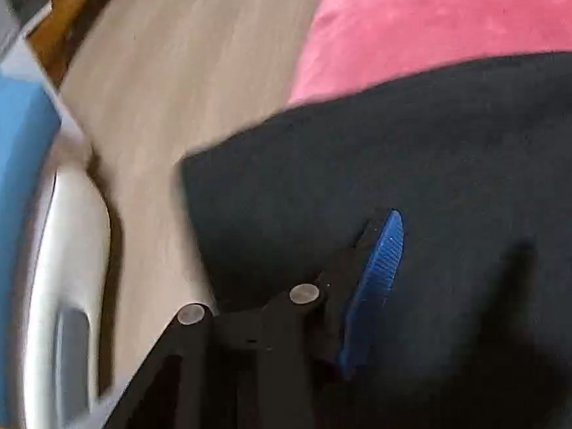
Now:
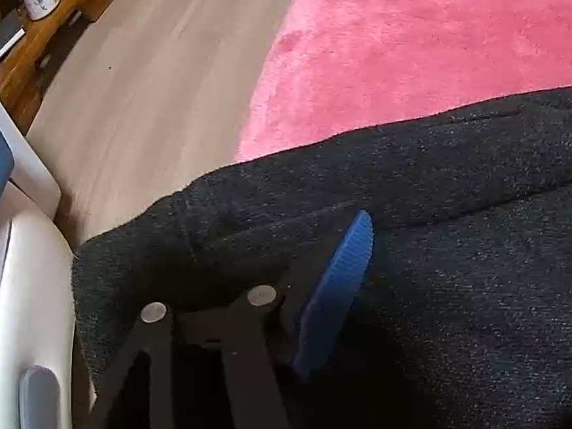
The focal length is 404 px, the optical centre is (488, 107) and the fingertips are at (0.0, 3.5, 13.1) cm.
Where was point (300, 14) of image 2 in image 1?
out of view
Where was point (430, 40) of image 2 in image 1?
[427, 21]
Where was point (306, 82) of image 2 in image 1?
[341, 48]
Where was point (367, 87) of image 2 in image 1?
[382, 51]
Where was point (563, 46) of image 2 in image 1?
[523, 27]
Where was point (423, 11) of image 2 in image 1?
[422, 0]
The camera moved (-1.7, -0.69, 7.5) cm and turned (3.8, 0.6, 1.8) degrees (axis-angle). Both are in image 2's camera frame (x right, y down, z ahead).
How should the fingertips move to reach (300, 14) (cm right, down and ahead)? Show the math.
In image 1: out of view, so can't triangulate
Estimated depth ≈ 17.1 cm
Right of the camera ≈ -8.8 cm
Down from the camera ≈ -4.3 cm
From the fingertips = (right, down, depth) - fingertips = (-8.8, -4.3, 17.1) - (0.0, 3.5, 13.1) = (-8.8, -7.8, 4.0) cm
Would the fingertips close on that exact spot? no
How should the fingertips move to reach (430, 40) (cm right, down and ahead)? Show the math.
In image 1: (427, 21)
Lens distortion: too large to triangulate
Estimated depth ≈ 16.6 cm
Right of the camera = (x - centre x) × depth / focal length = (430 - 488) × 16.6 / 404 = -2.4 cm
Down from the camera = (y - centre y) × depth / focal length = (40 - 107) × 16.6 / 404 = -2.8 cm
From the fingertips = (right, down, depth) - fingertips = (-2.4, -2.8, 16.6) - (0.0, 3.5, 13.1) = (-2.4, -6.3, 3.5) cm
Would the fingertips close on that exact spot? no
